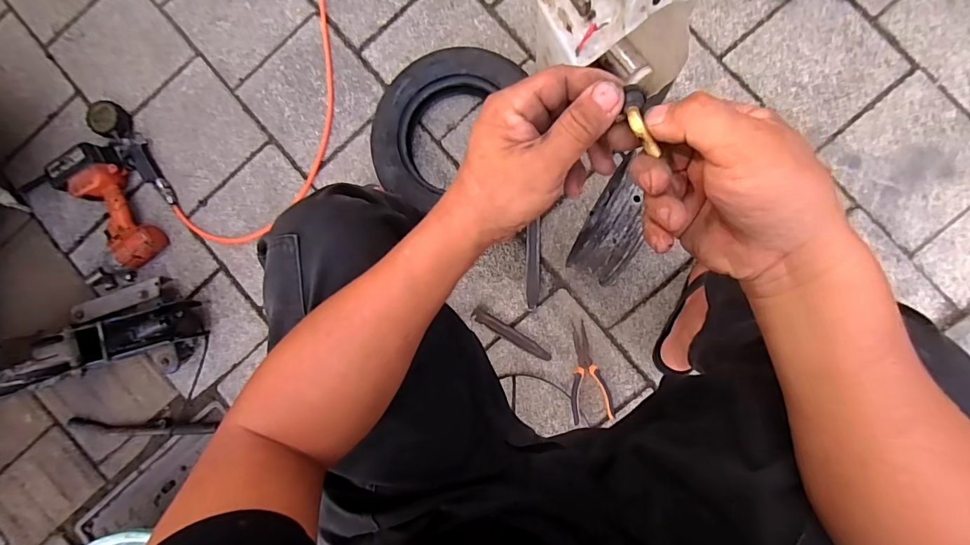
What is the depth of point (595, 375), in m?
0.838
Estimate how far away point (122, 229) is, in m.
0.845
